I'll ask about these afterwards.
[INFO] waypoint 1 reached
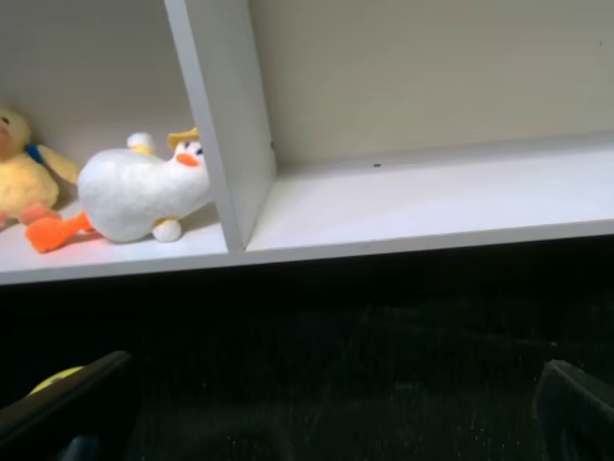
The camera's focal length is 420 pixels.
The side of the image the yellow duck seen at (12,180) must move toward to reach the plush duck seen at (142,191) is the right.
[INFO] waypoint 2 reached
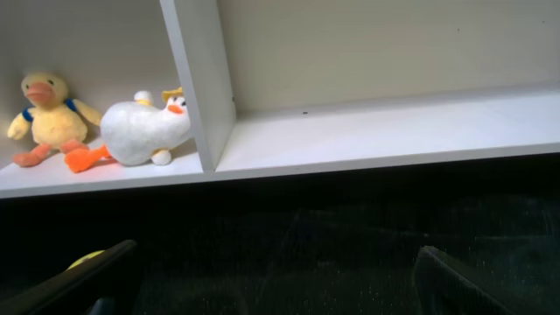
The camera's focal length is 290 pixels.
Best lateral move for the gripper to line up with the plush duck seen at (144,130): left.
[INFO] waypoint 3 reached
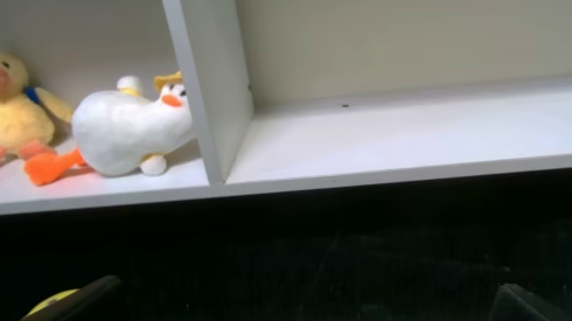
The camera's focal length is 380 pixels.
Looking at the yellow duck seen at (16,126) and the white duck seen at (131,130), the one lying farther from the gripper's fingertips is the yellow duck.
